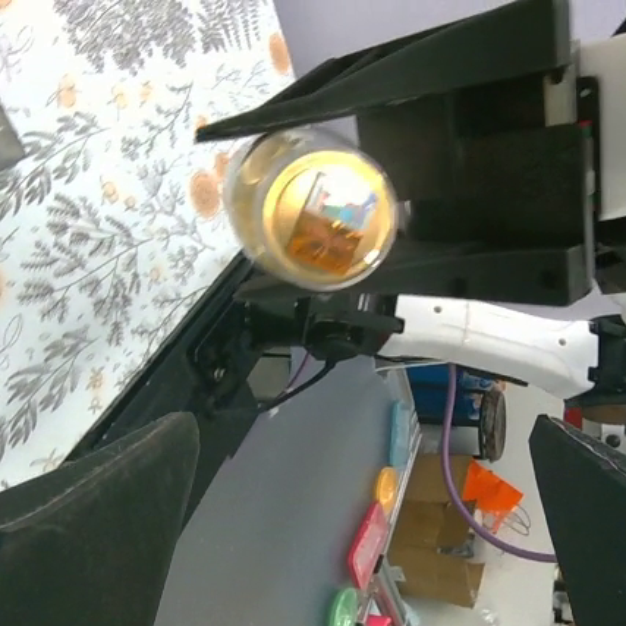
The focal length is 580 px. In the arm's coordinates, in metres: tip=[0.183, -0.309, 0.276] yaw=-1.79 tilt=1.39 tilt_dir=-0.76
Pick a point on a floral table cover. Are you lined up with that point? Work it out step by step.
Floral table cover: at (53, 274)
Going straight down, the gripper lands: left of the picture
Gap right in the picture: about 0.116 m
Gap up in the picture: about 0.092 m
Picture right, in the arm's axes = (cos(yaw), sin(yaw)) = (cos(-1.79), sin(-1.79)) = (-0.217, -0.976)
Picture up, in the arm's axes = (-sin(yaw), cos(yaw)) = (0.976, -0.217)
Move = gap right * picture right + gap up * picture up = 0.116 * (-0.217, -0.976) + 0.092 * (0.976, -0.217) = (0.065, -0.133) m
Goal = tip + move = (0.183, -0.309) + (0.065, -0.133) = (0.248, -0.442) m
Distance to move = sqrt(0.065^2 + (-0.133)^2) = 0.148 m
Lined up (within 0.02 m)? 0.148 >= 0.02, so no
